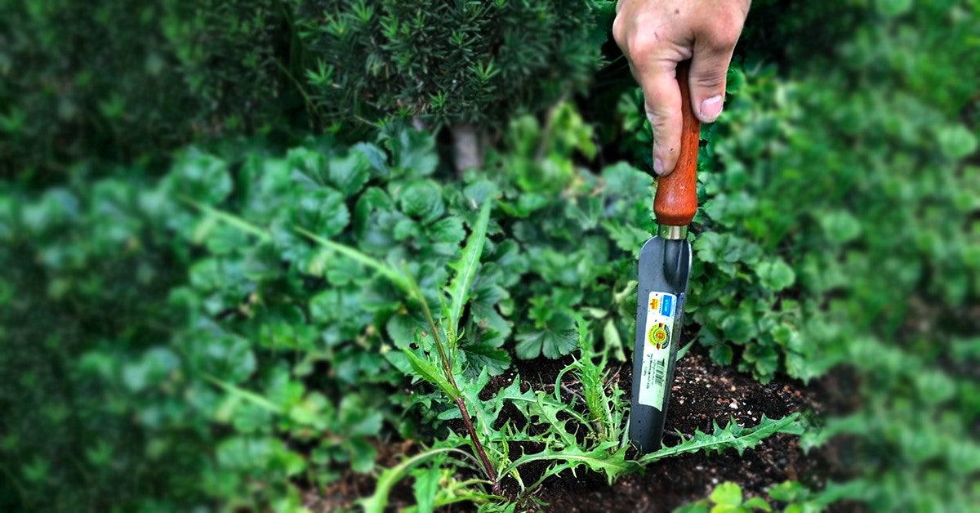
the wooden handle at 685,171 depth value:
81.5cm
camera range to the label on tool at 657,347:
83.9cm
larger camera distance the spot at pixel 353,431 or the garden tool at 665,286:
The garden tool at 665,286
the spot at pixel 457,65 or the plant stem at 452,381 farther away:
The spot at pixel 457,65
